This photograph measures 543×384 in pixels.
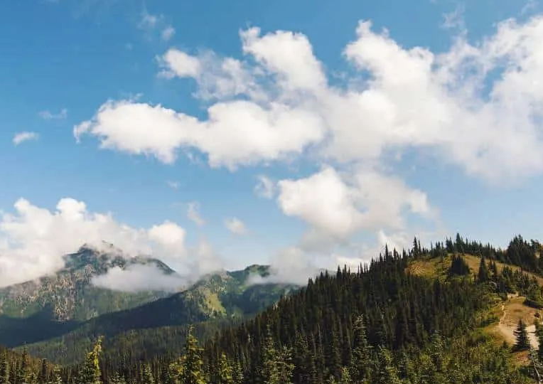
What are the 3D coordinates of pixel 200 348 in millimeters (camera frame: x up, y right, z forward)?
(-16130, -7467, 40537)

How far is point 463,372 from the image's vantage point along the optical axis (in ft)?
212

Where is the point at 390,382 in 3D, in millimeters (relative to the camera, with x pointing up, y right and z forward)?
(-24705, 15313, 52364)

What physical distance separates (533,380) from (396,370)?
63.3 ft

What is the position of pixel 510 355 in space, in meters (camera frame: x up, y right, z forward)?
(-31.62, 46.32, 79.56)

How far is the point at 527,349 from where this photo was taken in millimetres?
81137

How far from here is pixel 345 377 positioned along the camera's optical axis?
7221cm

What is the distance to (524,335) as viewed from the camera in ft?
268

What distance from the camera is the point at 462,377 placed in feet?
198

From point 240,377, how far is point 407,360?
118 feet

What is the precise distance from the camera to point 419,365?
75614 millimetres

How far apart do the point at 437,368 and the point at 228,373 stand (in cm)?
3716

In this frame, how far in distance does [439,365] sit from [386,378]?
14.5m

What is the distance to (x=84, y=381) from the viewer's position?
5509cm

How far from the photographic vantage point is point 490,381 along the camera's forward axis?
61.2m

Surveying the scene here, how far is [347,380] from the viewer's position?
240ft

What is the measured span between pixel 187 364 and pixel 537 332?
66.5 m
